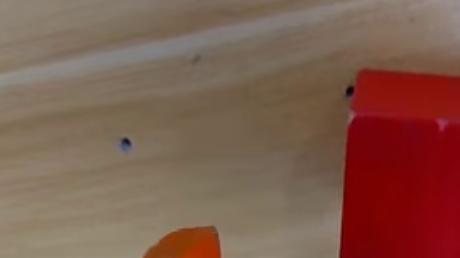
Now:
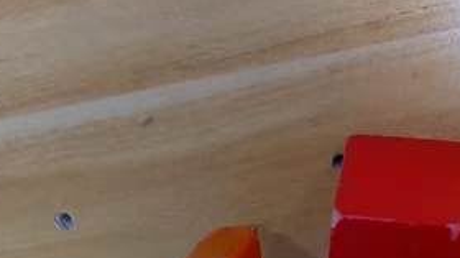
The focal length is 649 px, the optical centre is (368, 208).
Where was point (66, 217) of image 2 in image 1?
[127, 142]
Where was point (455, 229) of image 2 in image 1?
[442, 123]
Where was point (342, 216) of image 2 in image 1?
[356, 114]
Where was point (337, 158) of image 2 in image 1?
[349, 89]
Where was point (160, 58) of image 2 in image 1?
[208, 6]
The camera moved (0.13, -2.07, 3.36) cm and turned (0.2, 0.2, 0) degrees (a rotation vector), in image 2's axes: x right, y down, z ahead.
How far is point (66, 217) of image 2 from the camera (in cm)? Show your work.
Same point in image 1: (127, 142)
Lens distortion: small
Without the rotation = (127, 142) rotated by (-0.2, -0.2, 0) degrees = (125, 144)
Shift in y = 144 - 217 = -73 px
Pixels from centre = 144 - 208 = -64 px
Depth = (focal length * move down - pixels from centre * move ahead) / shift = (649 * (-2.07) - (-64) * 3.36) / (-73) = (-1343.43 - (-215.04)) / (-73) = -1128.39 / (-73) = 15.5 cm
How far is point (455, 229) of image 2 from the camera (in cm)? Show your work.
Same point in image 1: (442, 123)
Lens distortion: small
Without the rotation = (442, 123) rotated by (-0.2, -0.2, 0) degrees = (440, 125)
Shift in y = 125 - 229 = -104 px
Pixels from centre = 125 - 208 = -83 px
Depth = (focal length * move down - pixels from centre * move ahead) / shift = (649 * (-2.07) - (-83) * 3.36) / (-104) = (-1343.43 - (-278.88)) / (-104) = -1064.55 / (-104) = 10.2 cm
